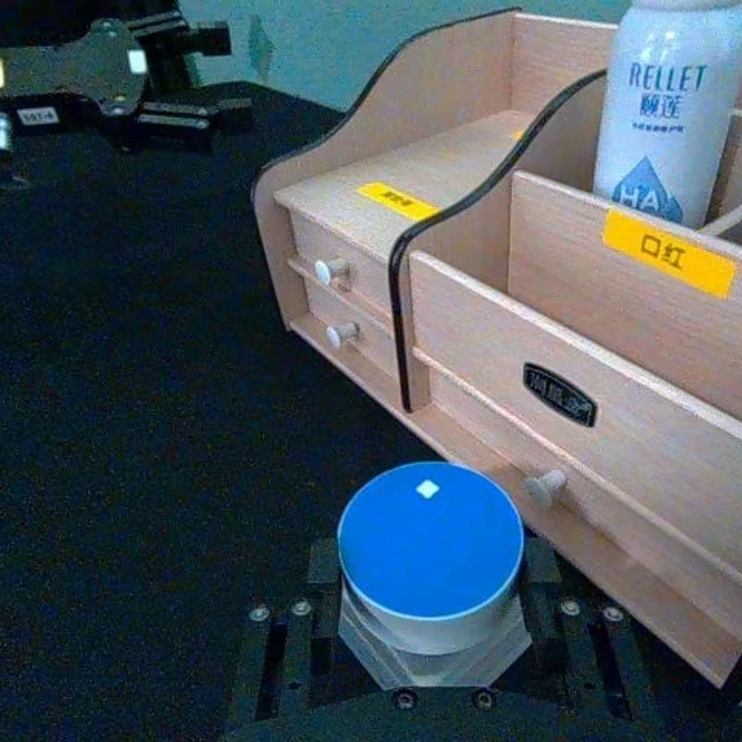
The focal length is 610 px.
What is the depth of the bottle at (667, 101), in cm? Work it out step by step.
True span: about 4.2 cm
Opposite edges: (607, 86), (729, 117)
Span in pixels = sqrt((729 - 607)^2 + (117 - 86)^2) = 126 px
Distance = focal length * true span / span in pixels = 610 * 4.2 / 126 = 20.3 cm
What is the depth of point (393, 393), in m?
0.298
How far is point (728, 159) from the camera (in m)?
0.236
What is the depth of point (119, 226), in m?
0.488
